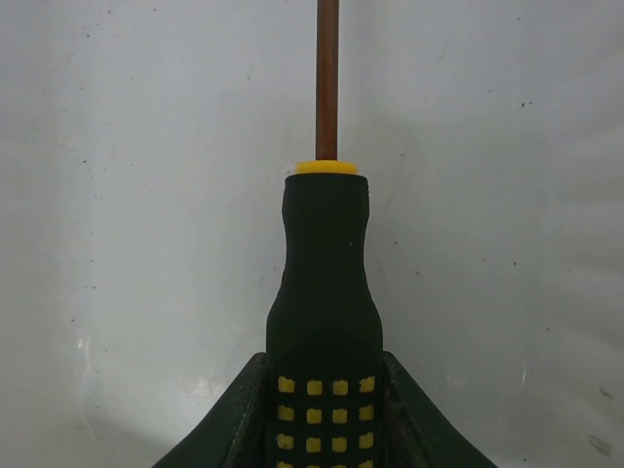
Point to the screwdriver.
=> column 325, row 283
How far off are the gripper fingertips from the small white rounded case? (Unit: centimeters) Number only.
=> not visible
